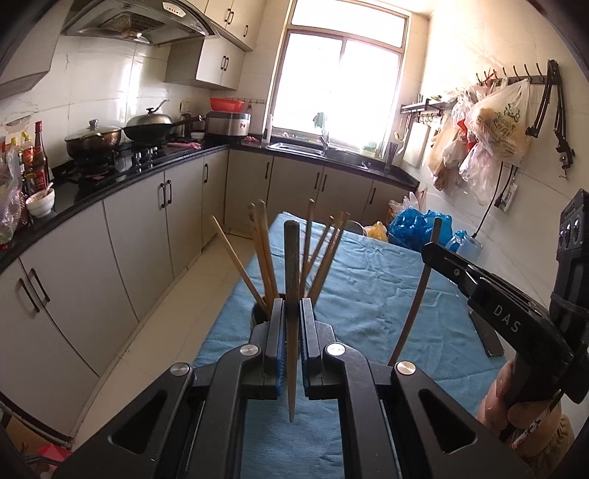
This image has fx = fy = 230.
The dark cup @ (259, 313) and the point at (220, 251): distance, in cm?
151.1
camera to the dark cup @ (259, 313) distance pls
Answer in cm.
26.5
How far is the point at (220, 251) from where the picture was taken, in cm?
168.3
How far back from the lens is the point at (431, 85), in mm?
1223
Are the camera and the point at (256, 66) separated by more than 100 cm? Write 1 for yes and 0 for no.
1
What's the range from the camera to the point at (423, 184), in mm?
1355
